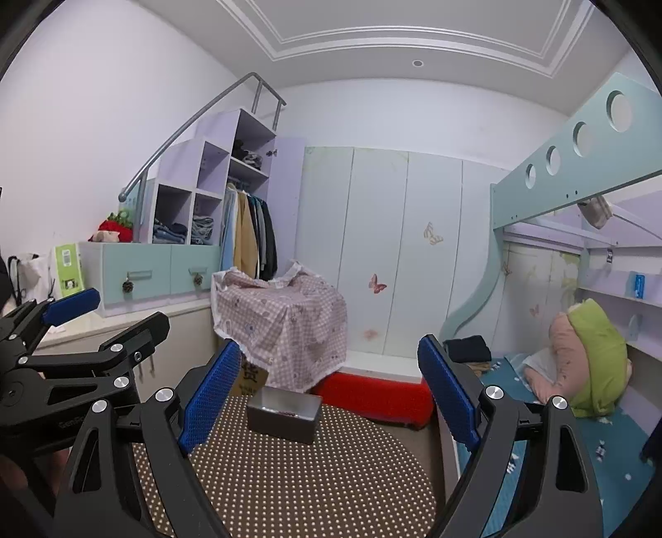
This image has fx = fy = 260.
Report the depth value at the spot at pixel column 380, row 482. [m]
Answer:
Around 0.34 meters
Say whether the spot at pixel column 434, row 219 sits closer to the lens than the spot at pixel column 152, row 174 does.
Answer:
No
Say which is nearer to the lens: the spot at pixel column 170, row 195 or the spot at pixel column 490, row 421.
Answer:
The spot at pixel column 490, row 421
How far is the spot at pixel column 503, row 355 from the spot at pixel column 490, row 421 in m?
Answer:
Around 1.97 meters
